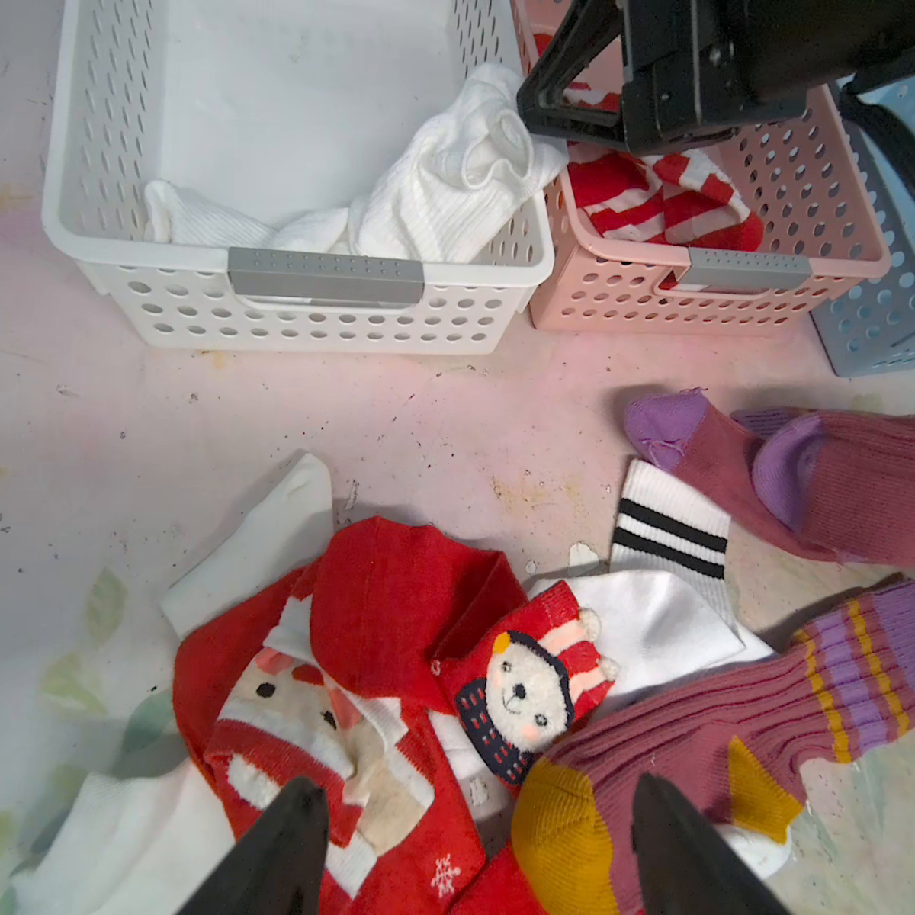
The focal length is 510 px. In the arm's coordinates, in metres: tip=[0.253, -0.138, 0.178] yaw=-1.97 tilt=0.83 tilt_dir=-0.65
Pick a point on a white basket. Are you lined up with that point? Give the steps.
White basket: pixel (262, 103)
Where the gripper would land, going straight down: (402, 723)
Offset right in the picture ≈ -0.100 m
Offset up in the picture ≈ 0.345 m
Picture right, in the arm's axes = (cos(yaw), sin(yaw)) = (cos(-1.97), sin(-1.97)) = (-0.389, -0.921)
Picture up, in the arm's axes = (-sin(yaw), cos(yaw)) = (0.921, -0.389)
Move = offset right · picture right + offset up · picture up = -0.100 · (-0.389, -0.921) + 0.345 · (0.921, -0.389) = (0.357, -0.042) m
New position = tip + move = (0.253, -0.138) + (0.357, -0.042) = (0.610, -0.180) m
Distance to move = √(0.357² + (-0.042)²) = 0.359 m
Lined up (within 0.02 m)? 0.359 ≥ 0.02, so no
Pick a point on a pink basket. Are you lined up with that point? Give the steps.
Pink basket: pixel (816, 239)
Where the gripper would land, going straight down: (402, 723)
Offset right in the picture ≈ 0.264 m
Offset up in the picture ≈ 0.276 m
Picture right, in the arm's axes = (cos(yaw), sin(yaw)) = (cos(-1.97), sin(-1.97)) = (-0.389, -0.921)
Picture up, in the arm's axes = (-sin(yaw), cos(yaw)) = (0.921, -0.389)
Move = offset right · picture right + offset up · picture up = 0.264 · (-0.389, -0.921) + 0.276 · (0.921, -0.389) = (0.152, -0.351) m
New position = tip + move = (0.253, -0.138) + (0.152, -0.351) = (0.405, -0.489) m
Distance to move = √(0.152² + (-0.351)²) = 0.382 m
Lined up (within 0.02 m)? 0.382 ≥ 0.02, so no
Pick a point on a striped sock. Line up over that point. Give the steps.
Striped sock: pixel (669, 535)
Where the gripper would land, going straight down: (402, 723)
Offset right in the picture ≈ 0.162 m
Offset up in the picture ≈ 0.091 m
Picture right, in the arm's axes = (cos(yaw), sin(yaw)) = (cos(-1.97), sin(-1.97)) = (-0.389, -0.921)
Picture up, in the arm's axes = (-sin(yaw), cos(yaw)) = (0.921, -0.389)
Move = offset right · picture right + offset up · picture up = 0.162 · (-0.389, -0.921) + 0.091 · (0.921, -0.389) = (0.021, -0.185) m
New position = tip + move = (0.253, -0.138) + (0.021, -0.185) = (0.274, -0.323) m
Distance to move = √(0.021² + (-0.185)²) = 0.186 m
Lined up to begin with (within 0.02 m)? 0.186 ≥ 0.02, so no
